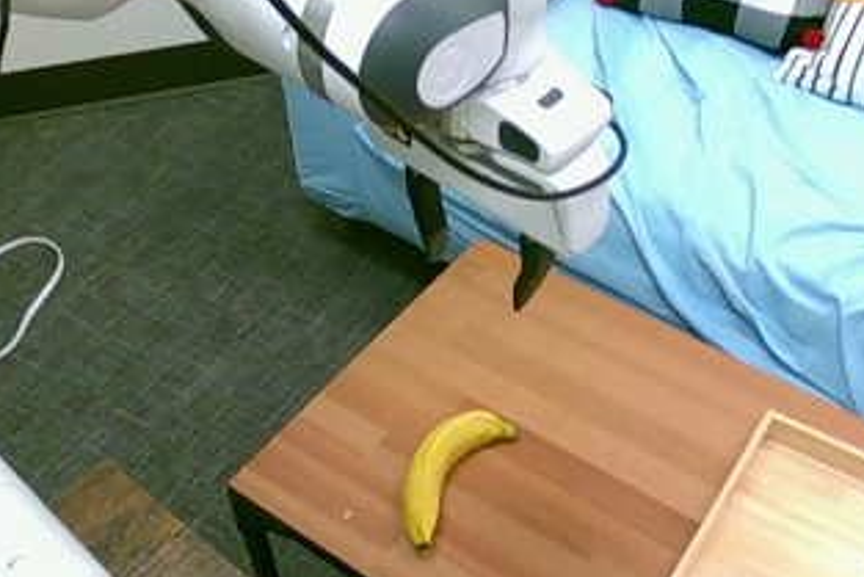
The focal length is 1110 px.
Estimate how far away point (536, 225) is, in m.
0.78
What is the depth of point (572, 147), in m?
0.71
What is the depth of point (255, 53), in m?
0.67
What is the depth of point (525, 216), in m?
0.78
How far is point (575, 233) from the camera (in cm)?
75.3
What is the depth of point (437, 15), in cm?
59.7
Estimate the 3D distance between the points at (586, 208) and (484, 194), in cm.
8.9
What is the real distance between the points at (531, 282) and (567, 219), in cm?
10.3
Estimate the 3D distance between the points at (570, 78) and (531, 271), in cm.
15.8
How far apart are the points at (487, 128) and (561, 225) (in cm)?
8.7
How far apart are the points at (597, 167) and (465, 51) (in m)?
0.16
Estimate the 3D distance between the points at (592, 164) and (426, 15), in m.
0.18
